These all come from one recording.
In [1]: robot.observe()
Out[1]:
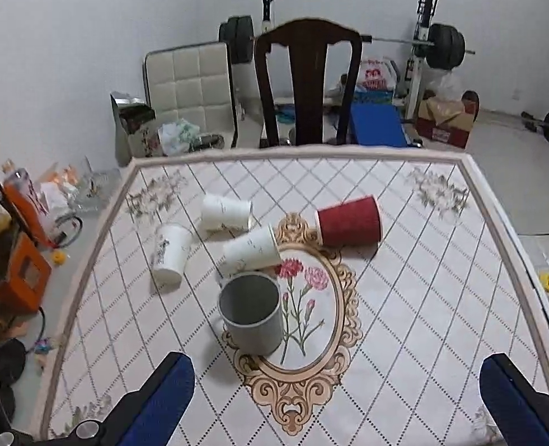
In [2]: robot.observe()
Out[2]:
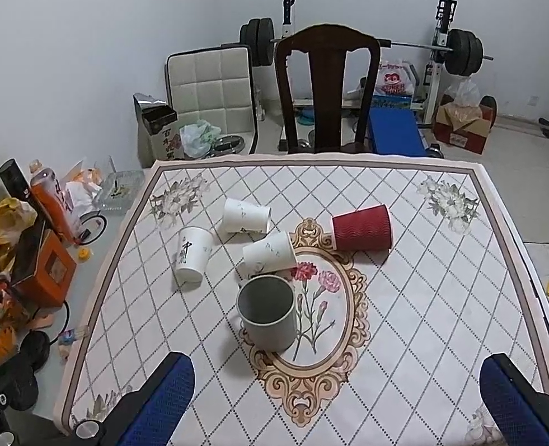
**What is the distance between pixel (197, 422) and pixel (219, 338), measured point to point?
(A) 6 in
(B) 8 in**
(A)

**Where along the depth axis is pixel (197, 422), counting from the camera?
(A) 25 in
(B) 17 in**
(B)

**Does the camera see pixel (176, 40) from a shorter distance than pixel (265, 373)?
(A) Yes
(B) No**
(B)

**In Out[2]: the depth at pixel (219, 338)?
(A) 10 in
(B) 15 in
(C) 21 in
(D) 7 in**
(C)

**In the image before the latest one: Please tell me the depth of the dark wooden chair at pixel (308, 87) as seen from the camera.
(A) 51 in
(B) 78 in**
(A)

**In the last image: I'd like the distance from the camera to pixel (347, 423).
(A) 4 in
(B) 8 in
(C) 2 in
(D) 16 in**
(D)

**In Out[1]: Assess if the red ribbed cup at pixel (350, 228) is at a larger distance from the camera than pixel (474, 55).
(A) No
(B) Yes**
(A)

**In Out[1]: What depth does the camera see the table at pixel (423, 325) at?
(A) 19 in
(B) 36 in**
(A)

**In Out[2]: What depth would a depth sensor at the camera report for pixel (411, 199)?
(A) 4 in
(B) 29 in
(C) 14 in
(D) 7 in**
(B)

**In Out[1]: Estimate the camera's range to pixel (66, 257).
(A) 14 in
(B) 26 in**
(B)

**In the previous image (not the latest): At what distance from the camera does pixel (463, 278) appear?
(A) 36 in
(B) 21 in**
(B)

